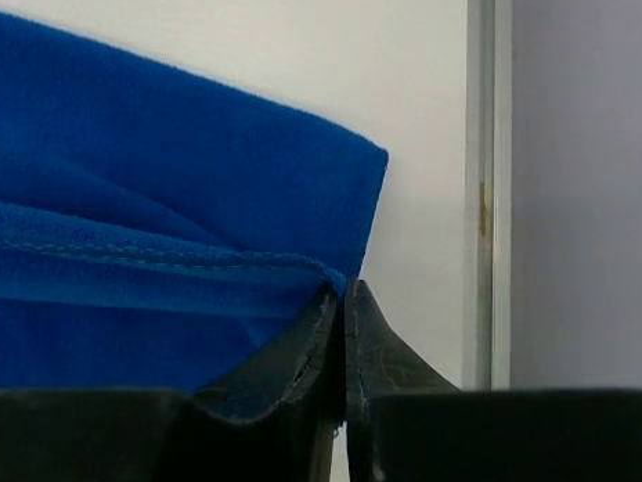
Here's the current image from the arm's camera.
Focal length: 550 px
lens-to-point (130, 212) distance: 18.0 centimetres
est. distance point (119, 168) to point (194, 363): 6.8 centimetres
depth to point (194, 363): 18.4 centimetres
